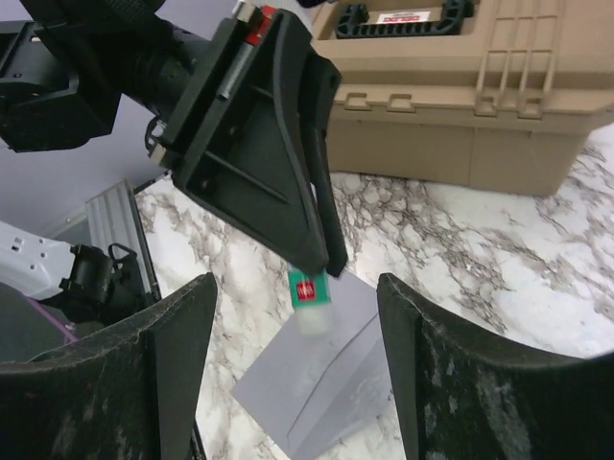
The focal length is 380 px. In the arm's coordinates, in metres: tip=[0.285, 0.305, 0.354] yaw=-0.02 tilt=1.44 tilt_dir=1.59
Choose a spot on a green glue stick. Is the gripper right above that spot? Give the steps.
Green glue stick: pixel (310, 292)
Spot straight below the gripper: (316, 311)
Gap right in the picture ≈ -0.001 m
Gap up in the picture ≈ 0.008 m
Picture right, in the arm's axes = (cos(yaw), sin(yaw)) = (cos(-0.02), sin(-0.02)) = (1.000, -0.020)
Picture up, in the arm's axes = (-sin(yaw), cos(yaw)) = (0.020, 1.000)
Move = gap right × picture right + gap up × picture up = -0.001 × (1.000, -0.020) + 0.008 × (0.020, 1.000) = (-0.001, 0.008) m
New position = tip + move = (0.285, 0.305) + (-0.001, 0.008) = (0.284, 0.313) m
Length of the move = √((-0.001)² + 0.008²) = 0.008 m
Lined up (within 0.02 m)? 0.008 < 0.02, so yes
